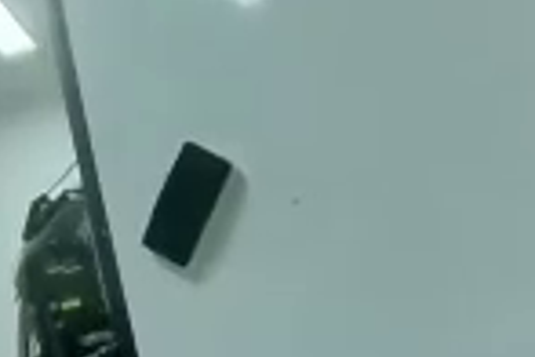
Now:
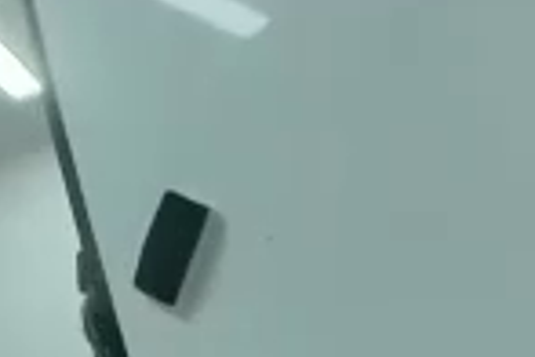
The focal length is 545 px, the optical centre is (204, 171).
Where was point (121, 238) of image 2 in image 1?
[132, 193]
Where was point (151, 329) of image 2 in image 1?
[157, 292]
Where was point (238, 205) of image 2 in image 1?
[260, 166]
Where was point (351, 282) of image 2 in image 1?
[378, 253]
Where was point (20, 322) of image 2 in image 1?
out of view
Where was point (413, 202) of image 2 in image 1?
[450, 172]
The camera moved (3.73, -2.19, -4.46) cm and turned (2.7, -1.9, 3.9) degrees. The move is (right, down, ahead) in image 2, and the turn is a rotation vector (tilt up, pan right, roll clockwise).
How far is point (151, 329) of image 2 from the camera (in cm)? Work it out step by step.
Same point in image 1: (157, 292)
Lens distortion: small
Without the rotation = (157, 292) rotated by (-2.7, 1.9, -3.9) degrees = (184, 321)
Disparity in x = 184 - 151 = 33 px
Pixels from centre = 184 - 204 = -20 px
Depth = (focal length · move right - pixels from centre · move ahead) / disparity = (545 · 3.73 - (-20) · (-4.46)) / 33 = (2032.85 - 89.2) / 33 = 1943.65 / 33 = 58.9 cm
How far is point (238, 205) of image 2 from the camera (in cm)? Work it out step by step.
Same point in image 1: (260, 166)
Lens distortion: small
Without the rotation = (260, 166) rotated by (-2.7, 1.9, -3.9) degrees = (279, 187)
Disparity in x = 279 - 238 = 41 px
Pixels from centre = 279 - 204 = 75 px
Depth = (focal length · move right - pixels from centre · move ahead) / disparity = (545 · 3.73 - 75 · (-4.46)) / 41 = (2032.85 - (-334.5)) / 41 = 2367.35 / 41 = 57.7 cm
